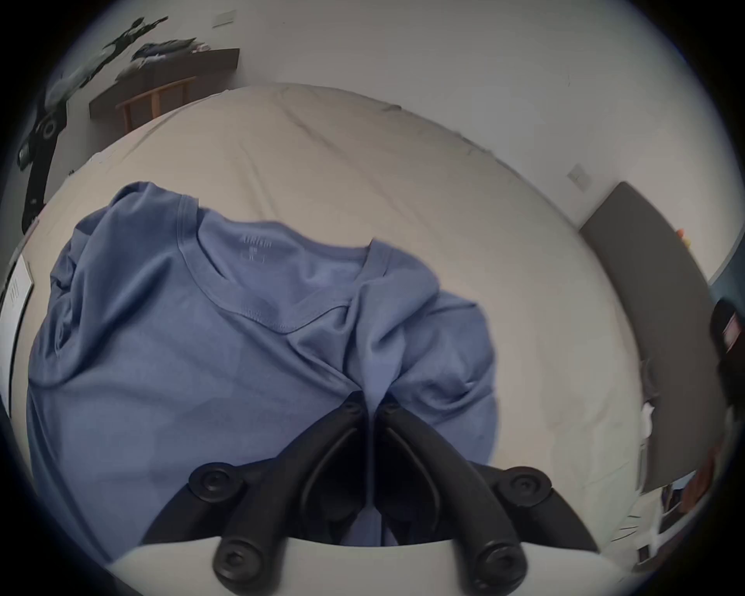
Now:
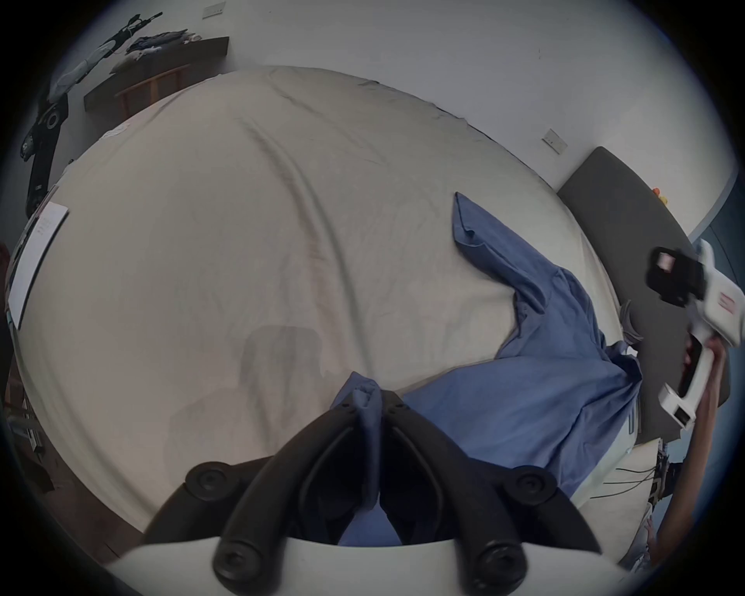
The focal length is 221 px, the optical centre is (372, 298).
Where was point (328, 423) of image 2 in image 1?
on the gripper
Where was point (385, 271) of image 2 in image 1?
hidden
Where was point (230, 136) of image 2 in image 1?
[205, 188]
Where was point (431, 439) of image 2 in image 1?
on the gripper
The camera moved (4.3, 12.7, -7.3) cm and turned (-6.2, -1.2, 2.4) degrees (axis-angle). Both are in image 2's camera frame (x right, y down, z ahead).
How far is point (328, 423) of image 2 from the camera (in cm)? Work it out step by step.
Match in image 1: it moves with the camera, so can't triangulate
Depth ≈ 7.6 cm
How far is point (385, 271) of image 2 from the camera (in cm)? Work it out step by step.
Match in image 1: hidden, so can't triangulate
Depth ≈ 20.1 cm
